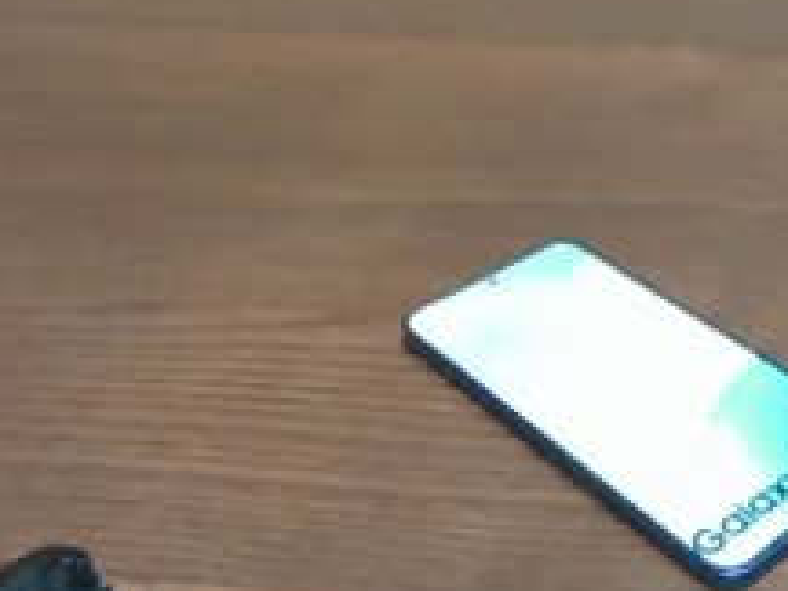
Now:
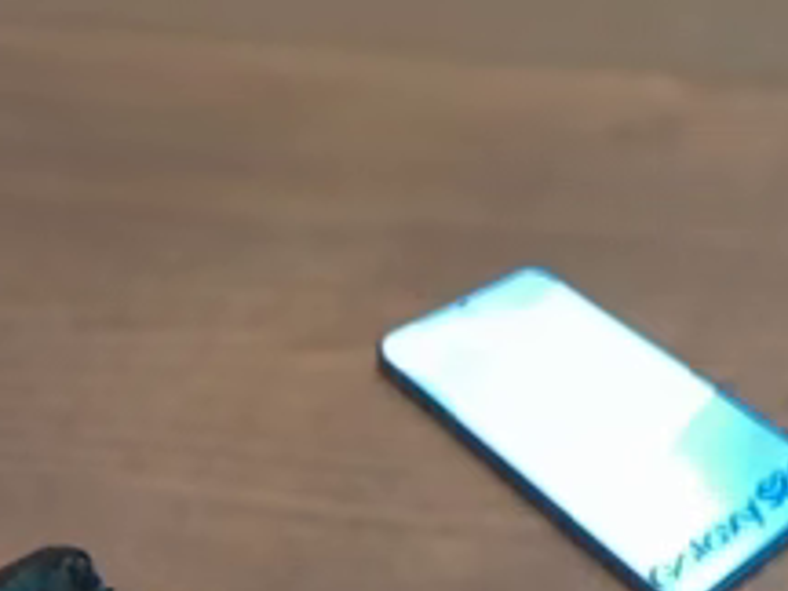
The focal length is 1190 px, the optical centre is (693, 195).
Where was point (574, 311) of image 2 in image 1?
[607, 282]
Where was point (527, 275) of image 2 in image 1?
[558, 248]
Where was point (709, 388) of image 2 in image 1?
[750, 355]
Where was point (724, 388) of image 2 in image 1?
[765, 355]
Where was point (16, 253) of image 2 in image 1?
[35, 241]
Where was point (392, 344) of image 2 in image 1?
[419, 320]
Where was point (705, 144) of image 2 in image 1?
[736, 115]
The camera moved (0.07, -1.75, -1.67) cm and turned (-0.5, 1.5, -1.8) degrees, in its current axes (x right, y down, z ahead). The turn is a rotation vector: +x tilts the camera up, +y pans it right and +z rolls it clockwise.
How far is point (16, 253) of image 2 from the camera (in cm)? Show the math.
Same point in image 1: (35, 241)
Lens distortion: small
Without the rotation = (35, 241) rotated by (0.5, -1.5, 1.8) degrees = (-7, 210)
Disparity in y = 210 - 253 = -43 px
Pixels from centre = 210 - 195 = 15 px
Depth = (focal length · move down - pixels from centre · move ahead) / disparity = (1190 · (-1.75) - 15 · (-1.67)) / (-43) = (-2082.5 - (-25.05)) / (-43) = -2057.45 / (-43) = 47.8 cm
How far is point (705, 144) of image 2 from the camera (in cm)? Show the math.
Same point in image 1: (736, 115)
Lens distortion: small
Without the rotation = (736, 115) rotated by (0.5, -1.5, 1.8) degrees = (708, 106)
Disparity in y = 106 - 144 = -38 px
Pixels from centre = 106 - 195 = -89 px
Depth = (focal length · move down - pixels from centre · move ahead) / disparity = (1190 · (-1.75) - (-89) · (-1.67)) / (-38) = (-2082.5 - 148.63) / (-38) = -2231.13 / (-38) = 58.7 cm
